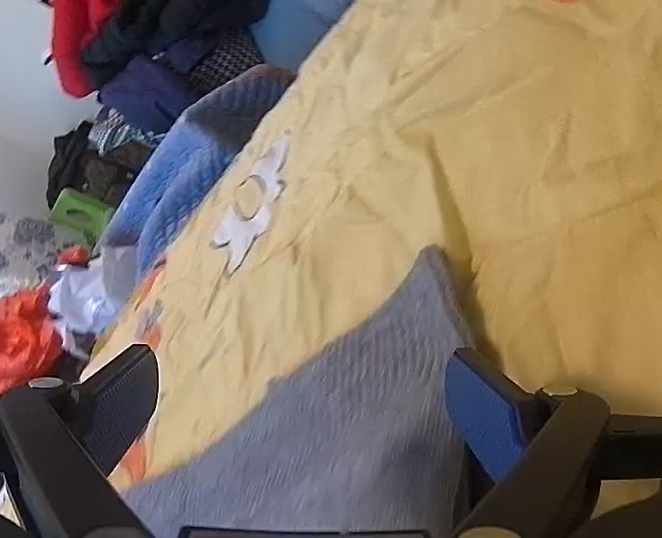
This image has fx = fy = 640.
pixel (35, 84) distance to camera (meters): 2.458
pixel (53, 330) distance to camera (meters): 0.934
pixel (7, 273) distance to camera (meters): 2.056
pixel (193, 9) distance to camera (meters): 1.359
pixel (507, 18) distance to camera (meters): 0.232
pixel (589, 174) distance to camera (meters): 0.172
